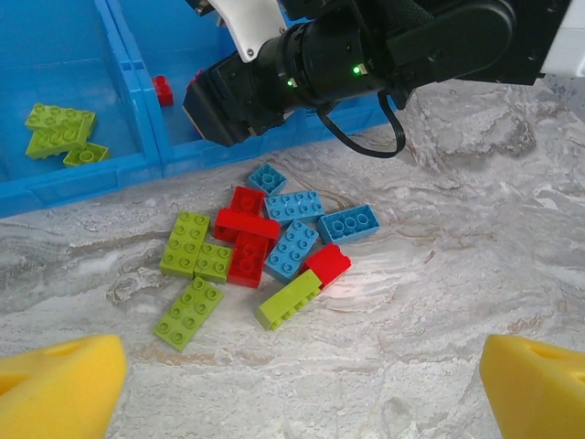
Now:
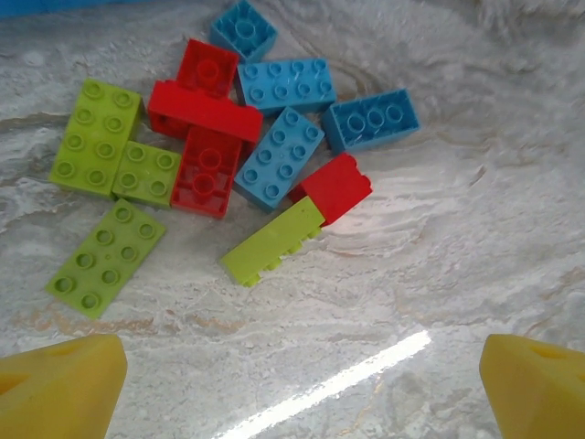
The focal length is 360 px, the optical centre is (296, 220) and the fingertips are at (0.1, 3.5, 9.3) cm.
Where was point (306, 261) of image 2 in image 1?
[313, 316]
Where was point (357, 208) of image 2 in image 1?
[345, 281]
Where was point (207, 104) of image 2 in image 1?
[247, 220]
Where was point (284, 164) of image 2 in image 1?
[295, 251]
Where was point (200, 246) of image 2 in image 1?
[243, 306]
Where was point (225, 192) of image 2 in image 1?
[259, 269]
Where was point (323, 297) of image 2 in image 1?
[326, 340]
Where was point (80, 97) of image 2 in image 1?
[178, 220]
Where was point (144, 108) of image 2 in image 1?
[211, 225]
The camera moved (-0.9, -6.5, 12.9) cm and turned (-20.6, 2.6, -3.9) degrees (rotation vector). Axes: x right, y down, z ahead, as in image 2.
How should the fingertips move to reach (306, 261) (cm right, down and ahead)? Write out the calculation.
In image 1: (313, 316)
Lens distortion: small
Without the rotation = (313, 316) rotated by (20.6, -2.6, 3.9) degrees = (294, 185)
Disparity in y = 185 − 261 = -76 px
Pixels from centre = 185 − 220 = -35 px
Depth = (focal length × move down − pixels from centre × move ahead) ÷ disparity = (360 × (-6.5) − (-35) × 12.9) ÷ (-76) = (-2340 − (-451.5)) ÷ (-76) = -1888.5 ÷ (-76) = 24.8 cm
Right of the camera = (x − centre x) × depth ÷ focal length = (306 − 296) × 24.8 ÷ 360 = 0.7 cm
Down from the camera = (y − centre y) × depth ÷ focal length = (261 − 220) × 24.8 ÷ 360 = 2.8 cm
From the fingertips = (right, down, depth) − fingertips = (0.7, 2.8, 24.8) − (0.1, 3.5, 9.3) = (0.6, -0.7, 15.5) cm
Is that point where the fingertips would close? no
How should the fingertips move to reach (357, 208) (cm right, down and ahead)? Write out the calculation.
In image 1: (345, 281)
Lens distortion: small
Without the rotation = (345, 281) rotated by (20.6, -2.6, 3.9) degrees = (329, 153)
Disparity in y = 153 − 208 = -55 px
Pixels from centre = 153 − 220 = -67 px
Depth = (focal length × move down − pixels from centre × move ahead) ÷ disparity = (360 × (-6.5) − (-67) × 12.9) ÷ (-55) = (-2340 − (-864.3)) ÷ (-55) = -1475.7 ÷ (-55) = 26.8 cm
Right of the camera = (x − centre x) × depth ÷ focal length = (357 − 296) × 26.8 ÷ 360 = 4.5 cm
Down from the camera = (y − centre y) × depth ÷ focal length = (208 − 220) × 26.8 ÷ 360 = -0.9 cm
From the fingertips = (right, down, depth) − fingertips = (4.5, -0.9, 26.8) − (0.1, 3.5, 9.3) = (4.4, -4.4, 17.5) cm
Is that point where the fingertips would close? no
